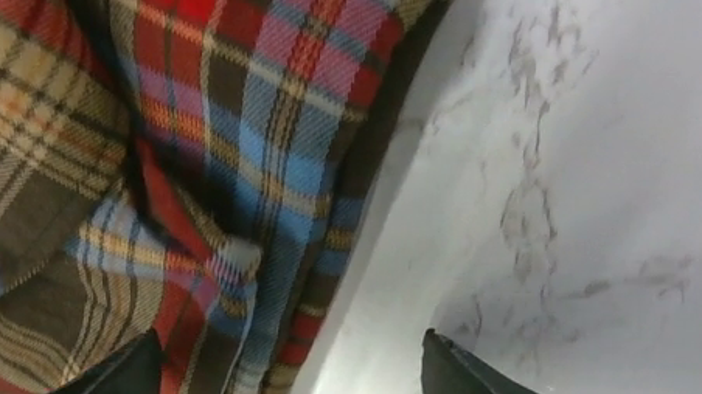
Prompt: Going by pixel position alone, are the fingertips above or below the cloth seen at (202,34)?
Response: The fingertips appear below the cloth seen at (202,34) in the picture.

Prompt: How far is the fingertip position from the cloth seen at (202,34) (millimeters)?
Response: Straight-line range from the fingertips to the cloth seen at (202,34): 75 mm.

